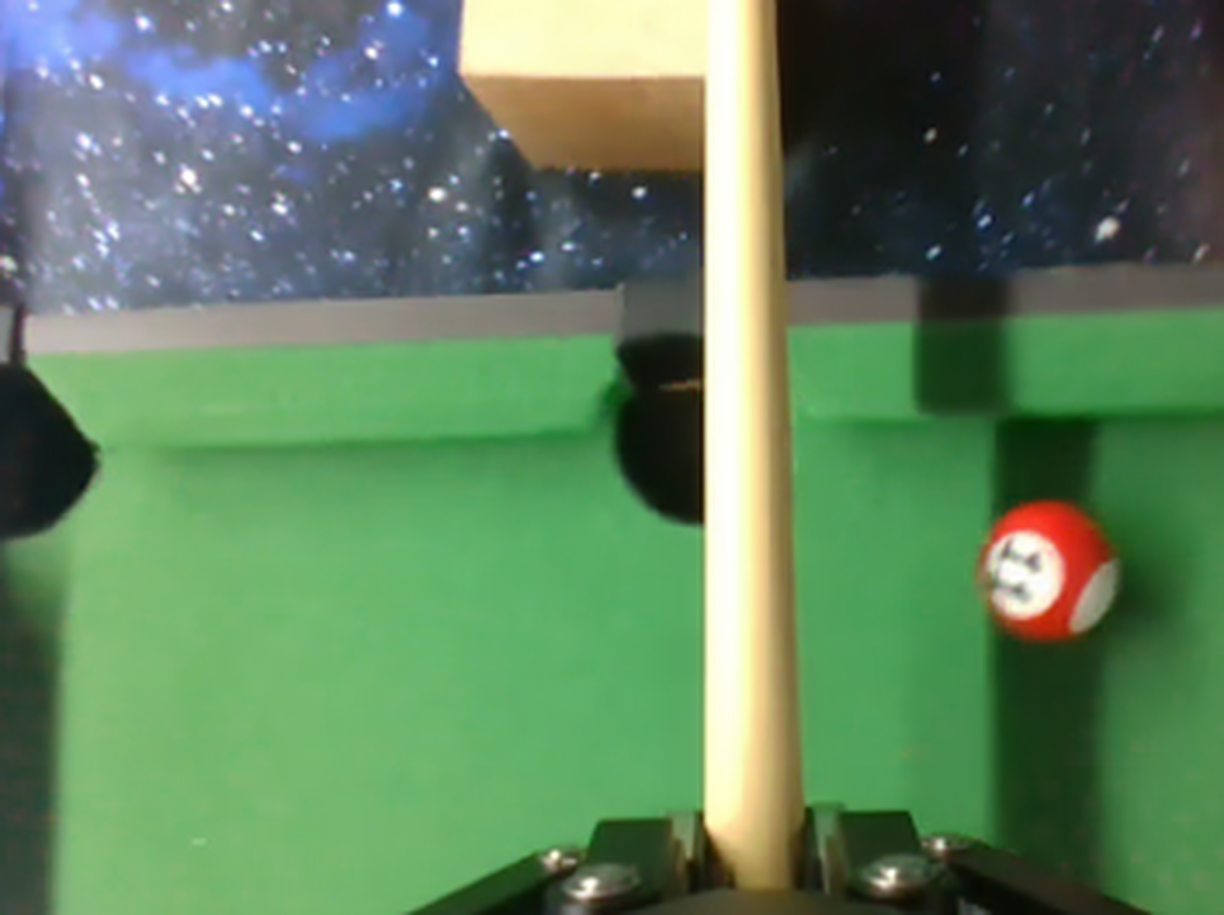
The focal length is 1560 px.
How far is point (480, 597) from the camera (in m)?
0.31
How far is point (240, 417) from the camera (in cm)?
30.5
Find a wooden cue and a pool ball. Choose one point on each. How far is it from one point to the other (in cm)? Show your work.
Wooden cue: at (750, 816), depth ≈ 16.6 cm
Pool ball: at (1052, 559), depth ≈ 27.3 cm
Offset across the image ≈ 5.3 cm
Depth offset = 27.3 - 16.6 = 10.7 cm
Distance = sqrt(offset across the image^2 + depth offset^2) = sqrt(5.3^2 + 10.7^2) = 11.9 cm
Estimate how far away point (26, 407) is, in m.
0.33
